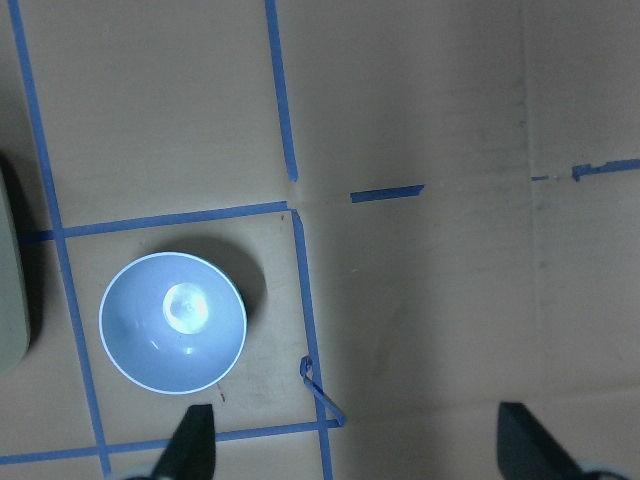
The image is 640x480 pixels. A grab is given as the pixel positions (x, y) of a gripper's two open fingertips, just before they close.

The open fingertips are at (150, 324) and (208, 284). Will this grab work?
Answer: No

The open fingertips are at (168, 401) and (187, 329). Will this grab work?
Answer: Yes

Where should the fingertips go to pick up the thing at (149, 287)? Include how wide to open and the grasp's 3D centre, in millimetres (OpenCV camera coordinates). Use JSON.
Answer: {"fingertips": [[141, 389], [180, 332]], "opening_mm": 75, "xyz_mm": [-166, 124, 469]}

